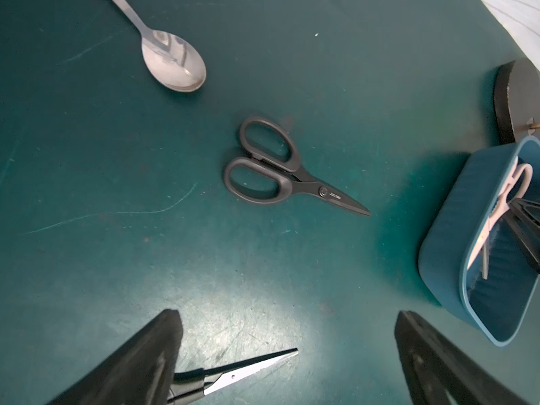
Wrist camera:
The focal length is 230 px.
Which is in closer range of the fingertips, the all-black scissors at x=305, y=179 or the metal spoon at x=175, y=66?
The all-black scissors.
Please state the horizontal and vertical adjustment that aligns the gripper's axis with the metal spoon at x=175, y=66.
0.082 m left, 0.092 m up.
